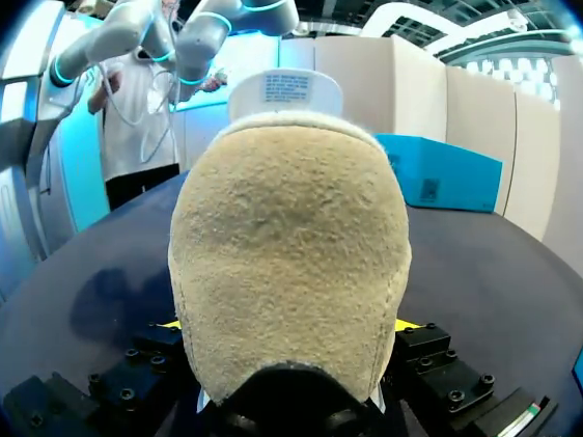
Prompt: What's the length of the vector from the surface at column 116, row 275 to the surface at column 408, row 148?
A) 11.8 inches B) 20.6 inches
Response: B

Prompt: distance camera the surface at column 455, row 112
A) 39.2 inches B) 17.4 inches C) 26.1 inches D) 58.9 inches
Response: D

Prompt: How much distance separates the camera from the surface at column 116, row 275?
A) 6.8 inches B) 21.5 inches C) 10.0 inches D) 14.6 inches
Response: A

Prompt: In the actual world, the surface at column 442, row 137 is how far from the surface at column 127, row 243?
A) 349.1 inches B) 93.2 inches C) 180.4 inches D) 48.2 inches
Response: B

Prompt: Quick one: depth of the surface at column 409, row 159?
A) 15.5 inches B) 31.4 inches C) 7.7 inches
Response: A

